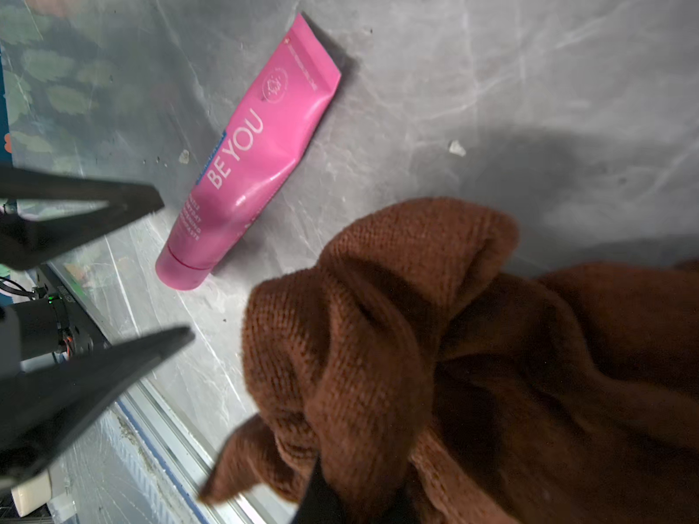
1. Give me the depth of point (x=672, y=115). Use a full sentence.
Point (x=672, y=115) lies at roughly 75 mm from the camera.
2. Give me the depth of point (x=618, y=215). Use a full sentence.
Point (x=618, y=215) lies at roughly 83 mm from the camera.
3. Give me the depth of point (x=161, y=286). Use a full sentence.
Point (x=161, y=286) lies at roughly 234 mm from the camera.
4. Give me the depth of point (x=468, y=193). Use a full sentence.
Point (x=468, y=193) lies at roughly 103 mm from the camera.
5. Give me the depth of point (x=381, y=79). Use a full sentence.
Point (x=381, y=79) lies at roughly 113 mm from the camera.
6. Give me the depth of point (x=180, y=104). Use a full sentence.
Point (x=180, y=104) lies at roughly 187 mm from the camera.
